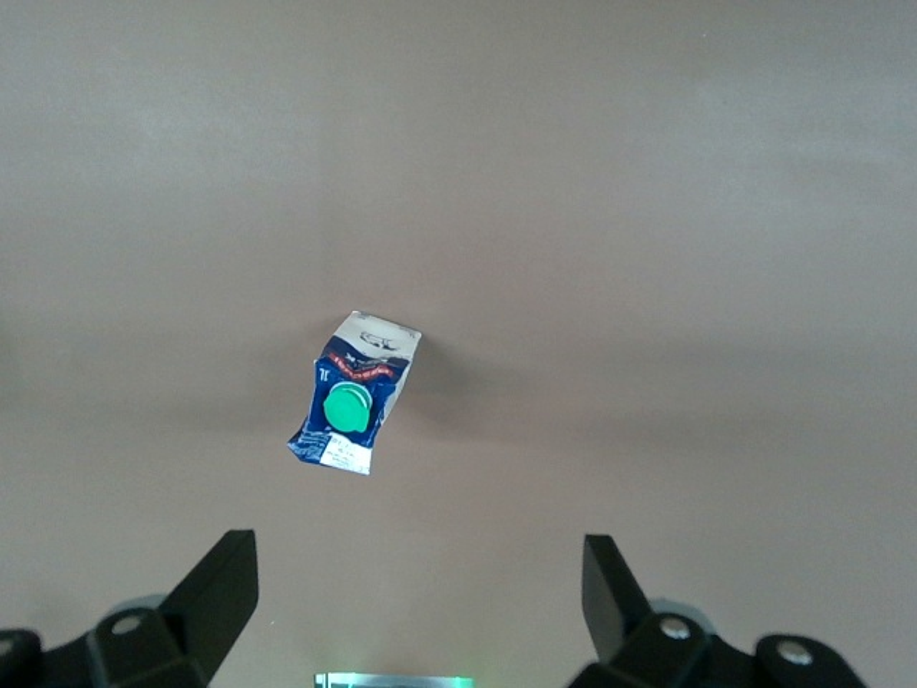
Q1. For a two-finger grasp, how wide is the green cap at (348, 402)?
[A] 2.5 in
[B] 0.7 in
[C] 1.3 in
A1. C

